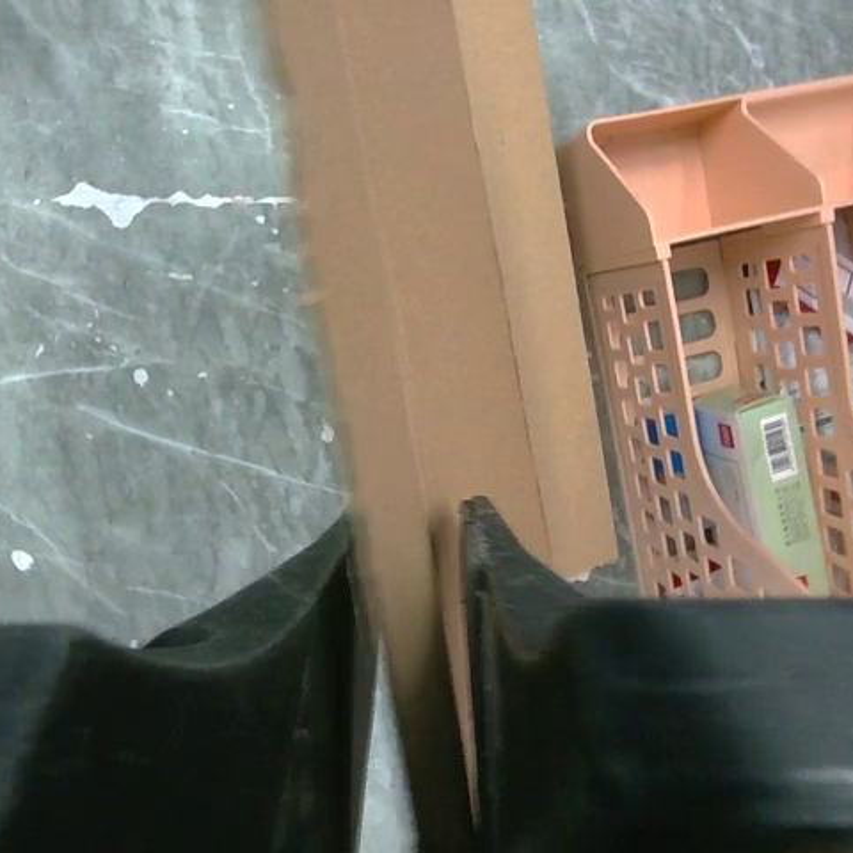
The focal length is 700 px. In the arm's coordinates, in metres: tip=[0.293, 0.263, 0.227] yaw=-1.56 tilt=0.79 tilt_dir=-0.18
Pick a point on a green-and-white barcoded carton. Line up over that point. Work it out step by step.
Green-and-white barcoded carton: at (749, 427)
Where the gripper would land: (365, 407)
Gap right in the image ≈ 0.182 m
Gap up in the image ≈ -0.007 m
Image right, in the arm's axes = (cos(yaw), sin(yaw)) = (cos(-1.56), sin(-1.56)) = (0.011, -1.000)
Image up, in the arm's axes = (-sin(yaw), cos(yaw)) = (1.000, 0.011)
Move = gap right × image right + gap up × image up = 0.182 × (0.011, -1.000) + (-0.007) × (1.000, 0.011) = (-0.005, -0.182) m
Goal = tip + move = (0.293, 0.263) + (-0.005, -0.182) = (0.288, 0.081) m
Distance to move = √((-0.005)² + (-0.182)²) = 0.182 m
Lined up to begin with (within 0.02 m)? 0.182 ≥ 0.02, so no
